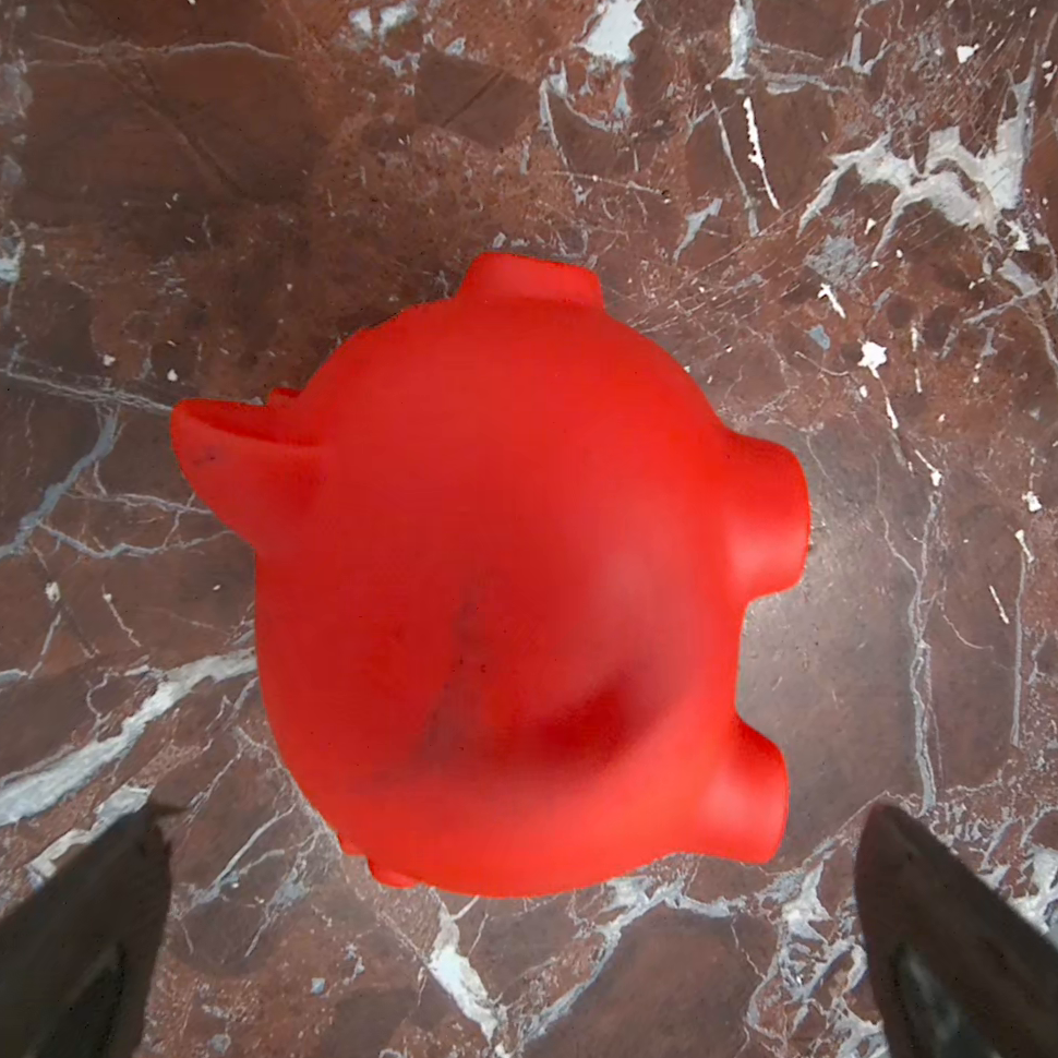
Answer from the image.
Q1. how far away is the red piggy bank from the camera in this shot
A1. 11.2 cm

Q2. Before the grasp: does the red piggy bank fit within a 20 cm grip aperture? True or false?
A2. True

